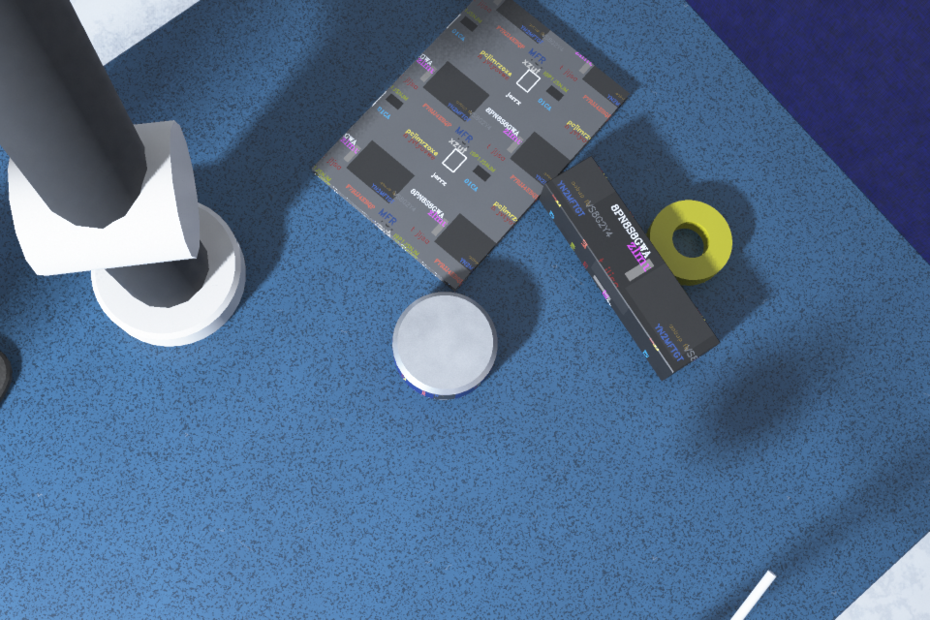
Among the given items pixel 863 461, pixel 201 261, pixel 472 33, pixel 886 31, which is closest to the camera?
pixel 201 261

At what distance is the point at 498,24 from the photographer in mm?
960

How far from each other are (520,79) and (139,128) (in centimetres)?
37.4

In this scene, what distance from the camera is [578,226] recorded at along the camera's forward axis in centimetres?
88.6

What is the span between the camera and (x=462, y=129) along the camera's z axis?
3.068 ft

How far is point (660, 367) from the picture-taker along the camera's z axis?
2.903ft

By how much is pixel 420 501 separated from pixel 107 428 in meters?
0.260

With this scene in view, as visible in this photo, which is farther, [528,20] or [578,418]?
[528,20]

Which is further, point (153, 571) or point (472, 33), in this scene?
point (472, 33)

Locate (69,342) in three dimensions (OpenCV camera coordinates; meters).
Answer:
(-0.325, 0.027, 0.886)

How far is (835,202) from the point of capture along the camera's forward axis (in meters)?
0.947

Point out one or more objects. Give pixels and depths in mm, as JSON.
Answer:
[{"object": "can", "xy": [445, 345], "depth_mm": 865}]

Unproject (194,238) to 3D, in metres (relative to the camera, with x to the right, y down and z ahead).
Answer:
(-0.182, -0.048, 0.723)

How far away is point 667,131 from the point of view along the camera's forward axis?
3.133 feet

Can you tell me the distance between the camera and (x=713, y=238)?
35.97 inches

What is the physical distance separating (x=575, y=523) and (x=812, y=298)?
28.2cm

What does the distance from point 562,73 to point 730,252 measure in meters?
0.216

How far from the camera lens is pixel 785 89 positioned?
5.138 feet
